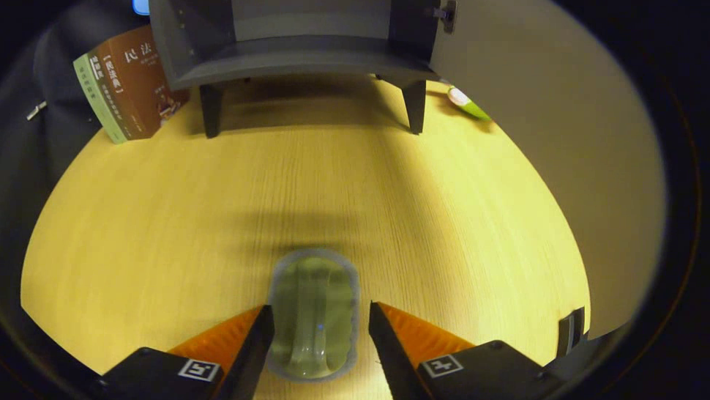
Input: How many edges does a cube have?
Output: A cube has 12 edges.
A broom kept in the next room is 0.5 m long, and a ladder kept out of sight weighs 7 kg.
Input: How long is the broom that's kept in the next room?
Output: The broom is 0.5 m long.
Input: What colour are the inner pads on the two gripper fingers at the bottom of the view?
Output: They are orange.
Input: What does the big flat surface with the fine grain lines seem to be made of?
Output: It seems to be made of wood.
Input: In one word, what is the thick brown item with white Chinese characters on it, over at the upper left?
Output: Book
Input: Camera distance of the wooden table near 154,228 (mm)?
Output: Around 210 mm.
